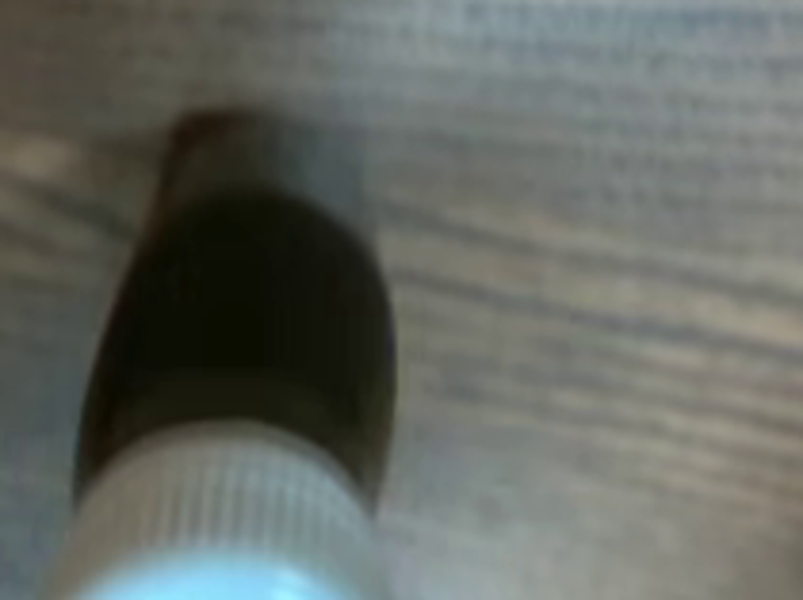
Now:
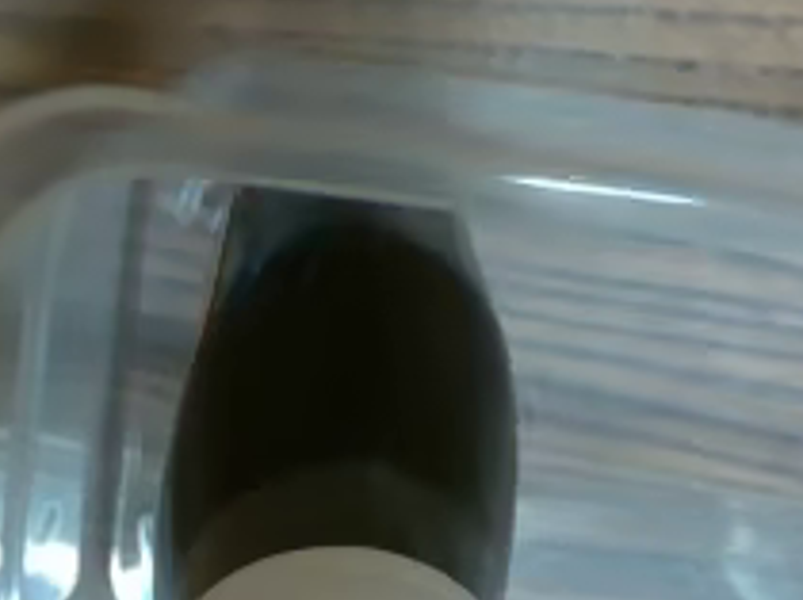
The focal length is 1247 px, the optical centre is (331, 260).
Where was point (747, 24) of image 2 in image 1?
out of view
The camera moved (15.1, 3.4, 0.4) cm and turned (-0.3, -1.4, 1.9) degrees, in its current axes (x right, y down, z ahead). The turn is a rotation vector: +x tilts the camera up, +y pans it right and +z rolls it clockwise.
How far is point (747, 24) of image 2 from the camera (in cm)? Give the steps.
Same point in image 1: out of view, so can't triangulate
Estimated depth ≈ 19.4 cm
